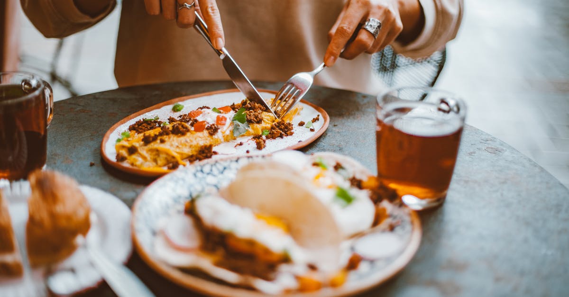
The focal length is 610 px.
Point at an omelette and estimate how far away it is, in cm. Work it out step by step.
Position in the image: (197, 135)
Edge pixels: (116, 150), (298, 112)
Size in pixels = √((298 - 116)² + (150 - 112)²) = 186 px
Physical size ≈ 21.4 cm
Depth = focal length · physical size / size in pixels = 610 · 21.4 / 186 = 70.2 cm
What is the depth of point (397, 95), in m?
0.587
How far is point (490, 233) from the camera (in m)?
0.538
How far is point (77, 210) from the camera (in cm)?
49.0
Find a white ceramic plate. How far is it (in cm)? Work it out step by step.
Position in the image: (227, 147)
Edge pixels: (105, 133), (327, 121)
Size in pixels = √((327 - 105)² + (133 - 121)²) = 222 px
Physical size ≈ 26.4 cm
Depth = focal length · physical size / size in pixels = 610 · 26.4 / 222 = 72.5 cm
